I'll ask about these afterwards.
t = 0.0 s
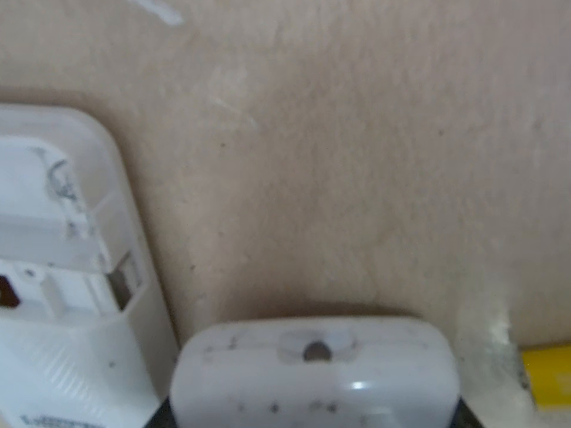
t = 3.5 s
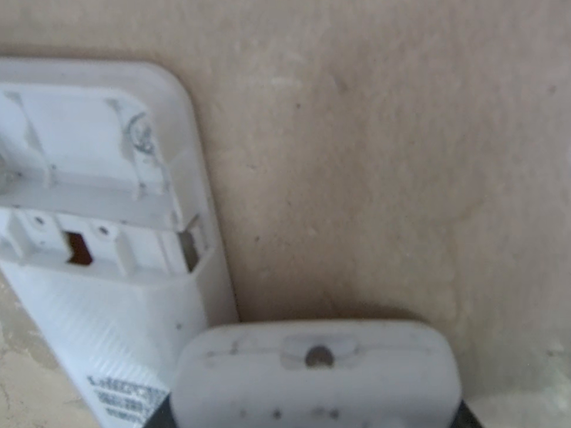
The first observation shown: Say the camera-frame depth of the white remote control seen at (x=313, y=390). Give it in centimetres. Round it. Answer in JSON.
{"result_cm": 7}
